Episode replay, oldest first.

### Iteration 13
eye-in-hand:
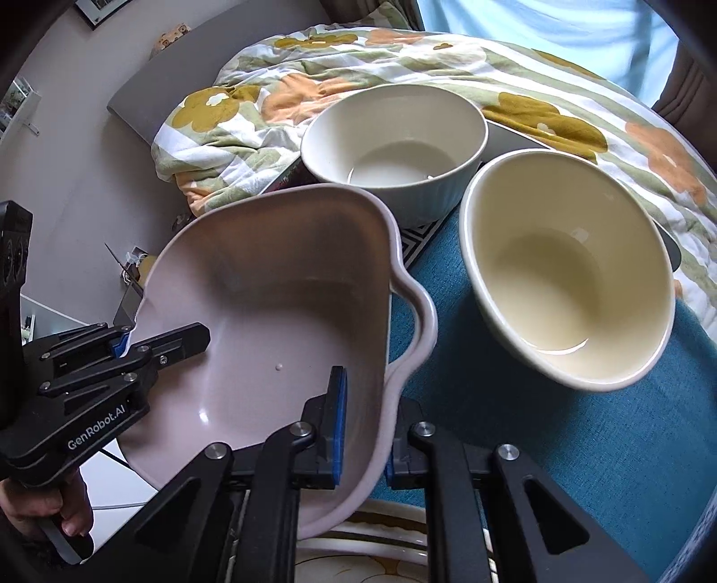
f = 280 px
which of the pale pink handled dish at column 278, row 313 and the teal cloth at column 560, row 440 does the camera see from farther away the pale pink handled dish
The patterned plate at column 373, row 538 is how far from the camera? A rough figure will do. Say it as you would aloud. eleven centimetres
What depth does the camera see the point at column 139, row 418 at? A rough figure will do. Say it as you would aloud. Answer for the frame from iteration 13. ten centimetres

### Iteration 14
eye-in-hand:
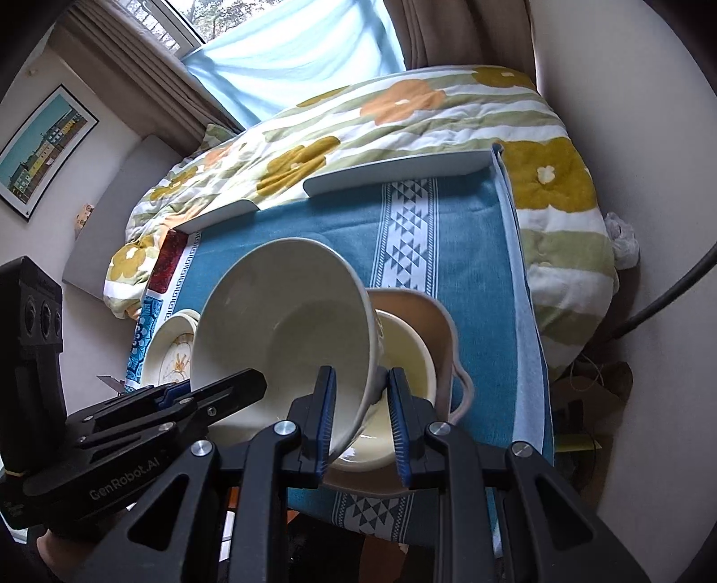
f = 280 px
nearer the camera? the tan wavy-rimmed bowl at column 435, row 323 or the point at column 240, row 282 the point at column 240, row 282
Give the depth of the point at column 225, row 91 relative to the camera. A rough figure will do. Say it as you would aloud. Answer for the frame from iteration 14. one hundred nine centimetres
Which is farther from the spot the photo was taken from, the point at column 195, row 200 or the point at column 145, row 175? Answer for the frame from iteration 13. the point at column 145, row 175
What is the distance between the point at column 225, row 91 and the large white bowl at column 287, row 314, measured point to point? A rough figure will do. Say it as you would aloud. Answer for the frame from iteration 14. one hundred seventy-three centimetres
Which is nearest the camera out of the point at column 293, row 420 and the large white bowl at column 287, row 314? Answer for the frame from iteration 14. the point at column 293, row 420
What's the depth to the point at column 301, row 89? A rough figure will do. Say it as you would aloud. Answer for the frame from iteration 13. fifty-seven centimetres
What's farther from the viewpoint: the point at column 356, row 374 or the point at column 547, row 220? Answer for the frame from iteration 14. the point at column 547, row 220
